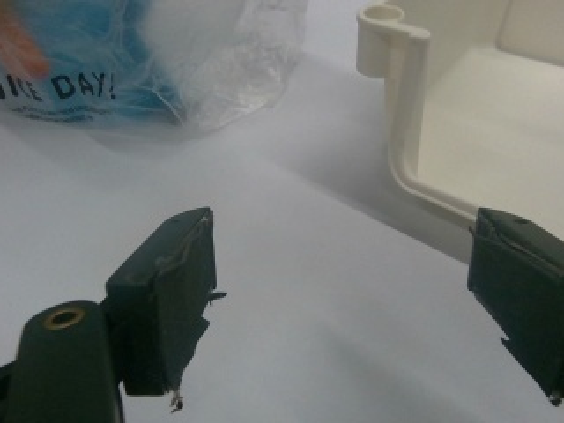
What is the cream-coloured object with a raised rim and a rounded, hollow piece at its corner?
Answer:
It is a plastic container, like a tray or bin.
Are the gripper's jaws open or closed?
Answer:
Open
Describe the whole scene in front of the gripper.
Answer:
Two dark, worn gripper jaws reach over a plain white surface. A clear plastic bag with something blue inside sits at the upper left, and part of a cream-coloured plastic container is at the upper right.
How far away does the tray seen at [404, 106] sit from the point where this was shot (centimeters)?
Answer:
15.5
